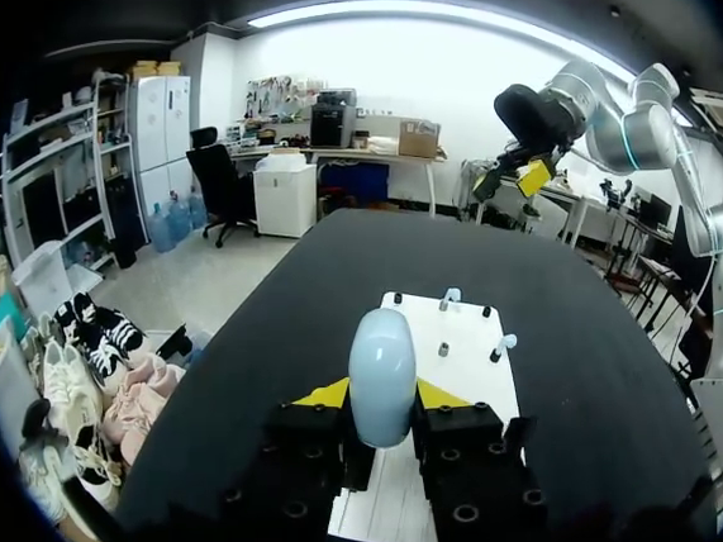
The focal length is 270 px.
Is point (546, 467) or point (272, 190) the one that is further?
point (272, 190)

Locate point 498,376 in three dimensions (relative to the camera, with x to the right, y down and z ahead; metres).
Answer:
(0.141, 0.111, 0.237)

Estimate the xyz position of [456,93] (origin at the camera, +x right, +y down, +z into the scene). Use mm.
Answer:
(980, -1966, 2317)

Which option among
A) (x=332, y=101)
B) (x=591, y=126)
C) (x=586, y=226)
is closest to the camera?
(x=591, y=126)

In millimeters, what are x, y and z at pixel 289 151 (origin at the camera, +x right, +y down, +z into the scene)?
(-682, -1098, 2232)

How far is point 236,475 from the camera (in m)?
0.15

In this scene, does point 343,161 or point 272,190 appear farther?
point 343,161

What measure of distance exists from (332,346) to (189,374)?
0.566 feet

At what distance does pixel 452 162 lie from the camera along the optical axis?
270.1 cm

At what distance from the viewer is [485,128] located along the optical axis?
95.00 inches

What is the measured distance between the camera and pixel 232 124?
2957mm

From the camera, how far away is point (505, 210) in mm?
2770

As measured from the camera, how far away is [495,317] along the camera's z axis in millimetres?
321

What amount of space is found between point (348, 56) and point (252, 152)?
157.5cm

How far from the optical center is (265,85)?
2.69m

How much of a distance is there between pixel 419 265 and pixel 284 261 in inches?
9.23

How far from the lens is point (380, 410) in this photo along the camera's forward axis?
78 mm

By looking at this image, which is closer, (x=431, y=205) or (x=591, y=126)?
(x=591, y=126)

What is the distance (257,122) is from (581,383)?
3808 millimetres

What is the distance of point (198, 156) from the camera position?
1.76 meters

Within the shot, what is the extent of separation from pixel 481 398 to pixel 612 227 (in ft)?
12.94

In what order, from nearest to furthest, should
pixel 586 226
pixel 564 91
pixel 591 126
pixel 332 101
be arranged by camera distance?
pixel 564 91 < pixel 591 126 < pixel 332 101 < pixel 586 226

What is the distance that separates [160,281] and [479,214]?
110.34 inches
